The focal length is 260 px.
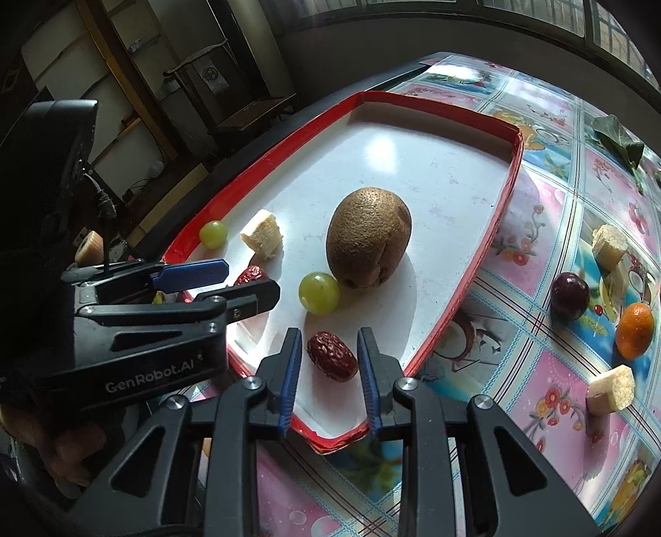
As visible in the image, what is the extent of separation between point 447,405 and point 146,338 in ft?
0.343

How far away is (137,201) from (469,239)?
1.931 m

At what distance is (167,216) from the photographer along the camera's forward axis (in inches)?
10.42

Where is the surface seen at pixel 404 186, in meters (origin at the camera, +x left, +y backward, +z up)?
(-0.058, -0.187, 0.064)

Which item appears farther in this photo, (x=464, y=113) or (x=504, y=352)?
(x=464, y=113)

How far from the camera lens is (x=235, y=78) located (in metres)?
1.153

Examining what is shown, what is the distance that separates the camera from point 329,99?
32.3 centimetres

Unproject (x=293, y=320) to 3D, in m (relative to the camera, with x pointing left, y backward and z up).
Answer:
(0.022, -0.150, -0.031)

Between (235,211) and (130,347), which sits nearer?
(130,347)

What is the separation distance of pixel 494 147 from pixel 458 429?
0.785 ft

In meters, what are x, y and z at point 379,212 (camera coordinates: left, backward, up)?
(-0.025, -0.127, 0.029)

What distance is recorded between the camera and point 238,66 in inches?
44.48

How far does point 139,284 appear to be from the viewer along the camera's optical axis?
12.1 centimetres

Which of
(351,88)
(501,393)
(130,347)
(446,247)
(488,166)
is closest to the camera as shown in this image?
(130,347)

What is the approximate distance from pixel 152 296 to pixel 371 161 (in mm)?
206

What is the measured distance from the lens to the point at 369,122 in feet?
0.836

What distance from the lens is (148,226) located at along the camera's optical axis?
1257 millimetres

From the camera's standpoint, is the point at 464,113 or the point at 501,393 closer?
the point at 501,393

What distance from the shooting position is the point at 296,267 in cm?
17.0

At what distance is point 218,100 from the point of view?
1165mm

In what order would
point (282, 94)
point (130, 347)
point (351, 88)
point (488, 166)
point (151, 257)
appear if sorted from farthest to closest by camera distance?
1. point (282, 94)
2. point (351, 88)
3. point (151, 257)
4. point (488, 166)
5. point (130, 347)

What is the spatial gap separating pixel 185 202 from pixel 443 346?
302 millimetres

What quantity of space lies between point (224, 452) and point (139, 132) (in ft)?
6.565
